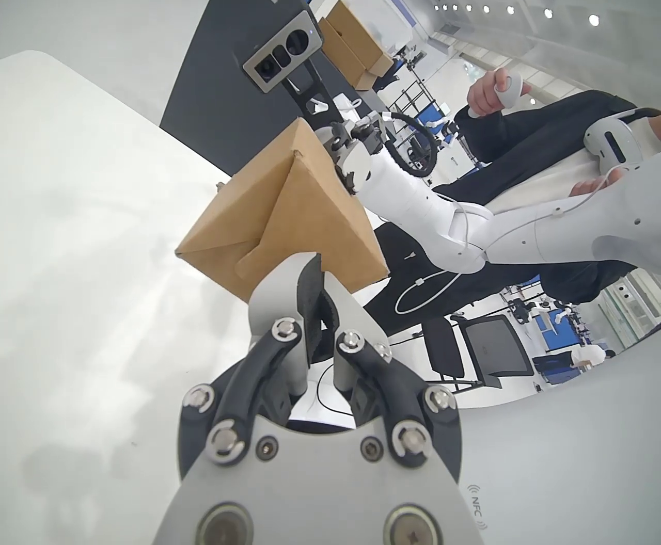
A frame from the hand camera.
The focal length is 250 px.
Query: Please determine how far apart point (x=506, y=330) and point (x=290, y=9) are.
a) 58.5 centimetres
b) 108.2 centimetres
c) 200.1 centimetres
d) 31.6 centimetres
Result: c) 200.1 centimetres
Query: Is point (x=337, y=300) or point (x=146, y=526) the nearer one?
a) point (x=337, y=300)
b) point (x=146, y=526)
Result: a) point (x=337, y=300)
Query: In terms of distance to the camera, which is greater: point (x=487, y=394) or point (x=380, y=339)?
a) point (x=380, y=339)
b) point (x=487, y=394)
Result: b) point (x=487, y=394)
